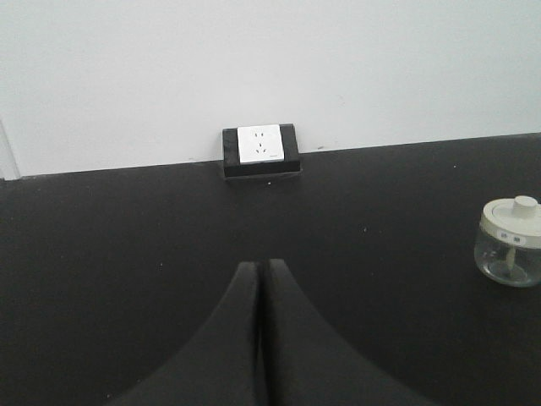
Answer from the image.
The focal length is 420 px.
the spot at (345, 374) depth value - 0.065m
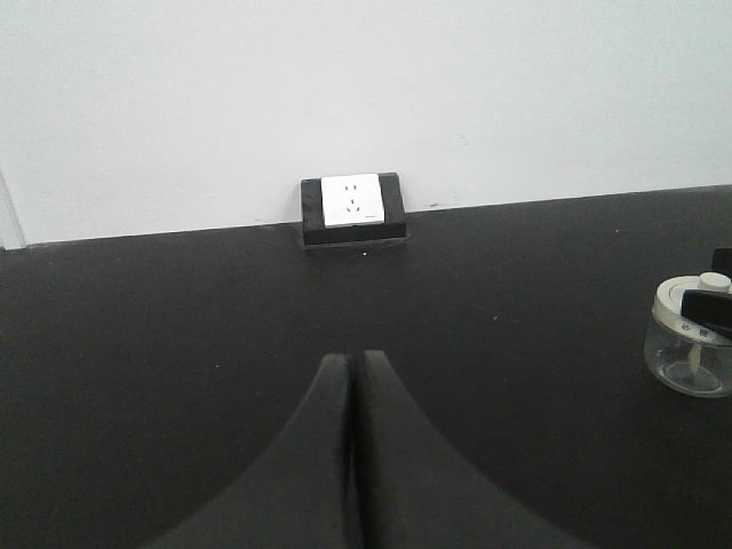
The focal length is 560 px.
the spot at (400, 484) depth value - 0.070m
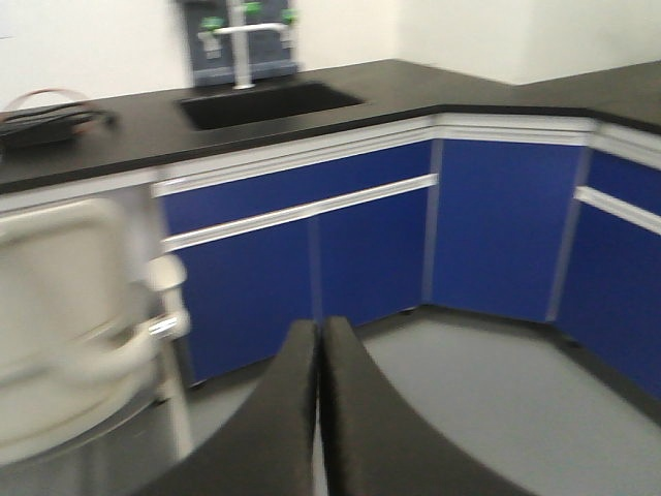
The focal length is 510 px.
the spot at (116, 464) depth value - 1.335m
